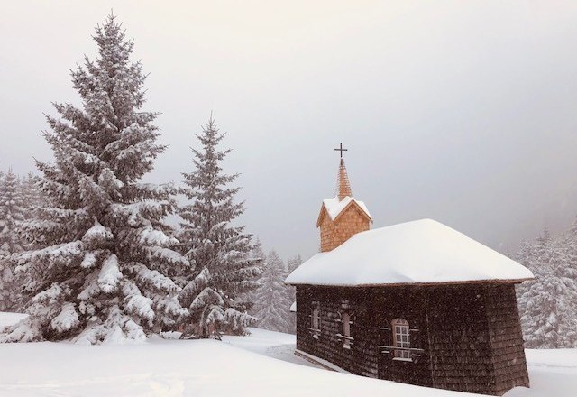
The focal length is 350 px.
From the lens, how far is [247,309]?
72.2 feet

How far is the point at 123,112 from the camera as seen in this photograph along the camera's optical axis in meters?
12.7

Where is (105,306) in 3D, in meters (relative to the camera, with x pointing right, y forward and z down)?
(-5.93, 11.45, 3.48)

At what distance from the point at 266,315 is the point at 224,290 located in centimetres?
2570

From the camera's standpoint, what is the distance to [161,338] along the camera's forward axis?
12.0 m

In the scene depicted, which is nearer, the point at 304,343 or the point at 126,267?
the point at 126,267

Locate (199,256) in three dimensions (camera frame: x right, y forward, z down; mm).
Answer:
(-5260, 20984, 3444)

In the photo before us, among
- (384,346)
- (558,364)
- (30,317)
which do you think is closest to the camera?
(30,317)

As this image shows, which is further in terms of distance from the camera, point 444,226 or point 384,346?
point 444,226

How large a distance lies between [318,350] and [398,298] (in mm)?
7273

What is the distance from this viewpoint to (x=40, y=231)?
11.0 metres

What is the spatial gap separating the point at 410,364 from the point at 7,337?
1272 centimetres

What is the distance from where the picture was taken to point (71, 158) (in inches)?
451

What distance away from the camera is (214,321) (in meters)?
19.8

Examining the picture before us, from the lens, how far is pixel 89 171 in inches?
480

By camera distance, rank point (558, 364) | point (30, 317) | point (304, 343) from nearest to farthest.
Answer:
point (30, 317)
point (558, 364)
point (304, 343)

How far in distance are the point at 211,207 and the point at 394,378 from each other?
13703 millimetres

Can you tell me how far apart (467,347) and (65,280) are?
13.5 metres

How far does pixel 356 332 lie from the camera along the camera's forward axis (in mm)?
14500

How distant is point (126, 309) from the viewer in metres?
10.8

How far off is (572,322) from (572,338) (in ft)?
4.42

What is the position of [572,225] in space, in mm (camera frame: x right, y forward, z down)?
(31863, 39688, 2979)

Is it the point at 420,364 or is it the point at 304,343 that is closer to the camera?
the point at 420,364
